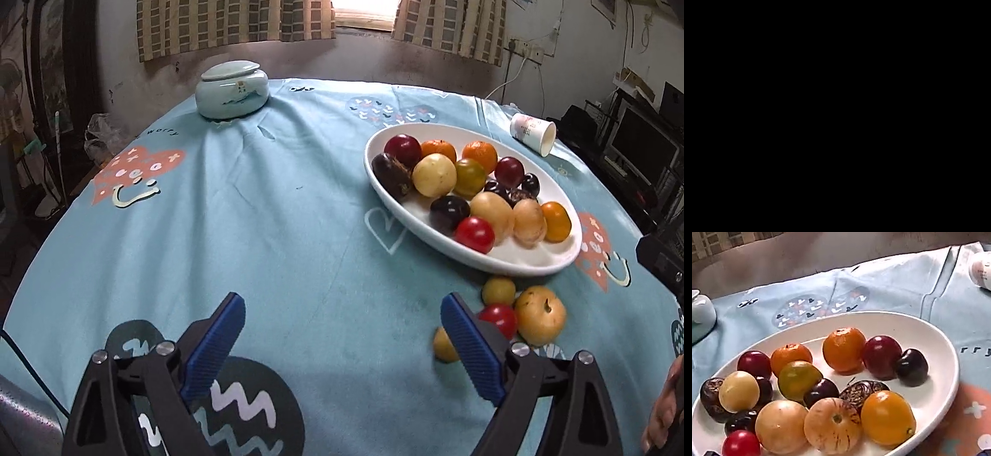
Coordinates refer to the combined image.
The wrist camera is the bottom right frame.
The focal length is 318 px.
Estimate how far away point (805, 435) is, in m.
0.229
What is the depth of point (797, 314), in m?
0.518
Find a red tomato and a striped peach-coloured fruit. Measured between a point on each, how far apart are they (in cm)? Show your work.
Red tomato: at (741, 450), depth ~ 22.5 cm
Striped peach-coloured fruit: at (832, 425), depth ~ 21.8 cm
Offset across the image ~ 7.4 cm
Depth offset = 22.5 - 21.8 = 0.7 cm
Straight-line distance = sqrt(offset across the image**2 + depth offset**2) = sqrt(7.4**2 + 0.7**2) = 7.4 cm
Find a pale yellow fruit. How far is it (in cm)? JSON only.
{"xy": [782, 427], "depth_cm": 23.3}
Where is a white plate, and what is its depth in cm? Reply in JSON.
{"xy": [951, 360], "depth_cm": 26.0}
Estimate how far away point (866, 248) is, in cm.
108.0
